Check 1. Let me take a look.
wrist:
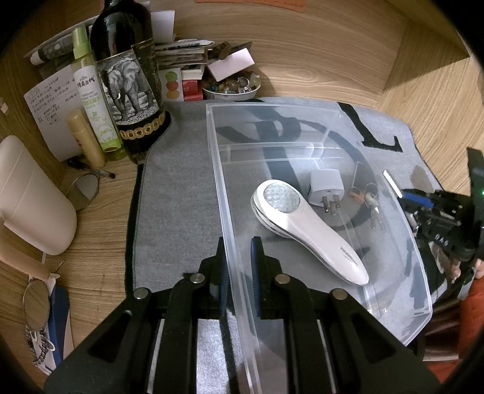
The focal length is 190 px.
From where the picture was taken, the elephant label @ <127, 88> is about 13.8cm away.
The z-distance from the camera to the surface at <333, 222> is 19.5cm.
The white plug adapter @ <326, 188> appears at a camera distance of 17.8cm.
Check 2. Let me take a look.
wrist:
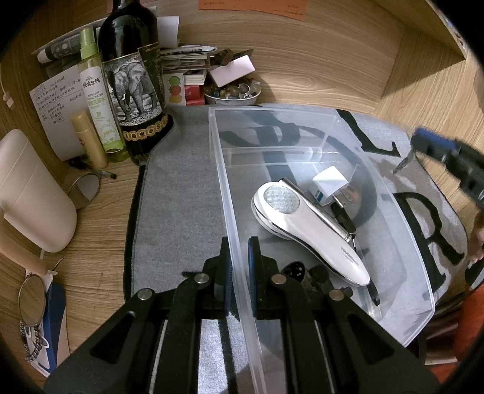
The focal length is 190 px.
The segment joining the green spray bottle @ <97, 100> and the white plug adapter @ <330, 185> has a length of 30.2cm.
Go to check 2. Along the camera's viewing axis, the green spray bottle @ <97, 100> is 15.6cm out.
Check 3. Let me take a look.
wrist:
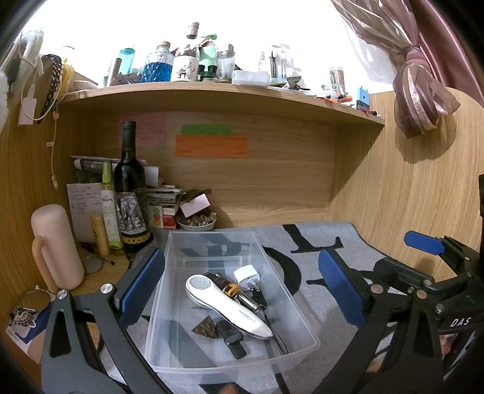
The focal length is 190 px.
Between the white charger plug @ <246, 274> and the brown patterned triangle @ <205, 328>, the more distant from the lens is the white charger plug.
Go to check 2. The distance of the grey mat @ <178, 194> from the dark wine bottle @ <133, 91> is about 12.9cm.
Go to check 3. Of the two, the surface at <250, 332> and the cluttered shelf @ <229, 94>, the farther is the cluttered shelf @ <229, 94>.
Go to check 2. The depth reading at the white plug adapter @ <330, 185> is 18.9cm.
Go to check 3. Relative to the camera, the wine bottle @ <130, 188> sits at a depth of 30.5cm.
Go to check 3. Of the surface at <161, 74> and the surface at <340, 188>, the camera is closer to the surface at <161, 74>.
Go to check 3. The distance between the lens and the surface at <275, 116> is 51.4cm.
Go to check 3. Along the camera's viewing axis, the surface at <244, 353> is 16.5cm out.
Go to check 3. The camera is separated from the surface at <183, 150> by 48.8cm.
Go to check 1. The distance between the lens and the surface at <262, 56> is 29.9cm.
